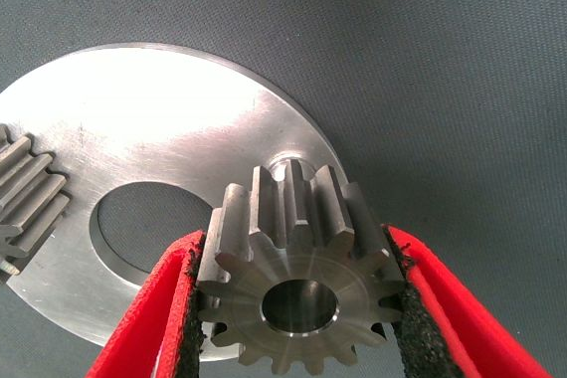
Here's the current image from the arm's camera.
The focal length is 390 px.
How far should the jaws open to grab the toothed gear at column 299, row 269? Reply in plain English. Close to 4.0 centimeters.
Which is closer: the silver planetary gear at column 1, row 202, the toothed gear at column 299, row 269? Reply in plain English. I'd say the toothed gear.
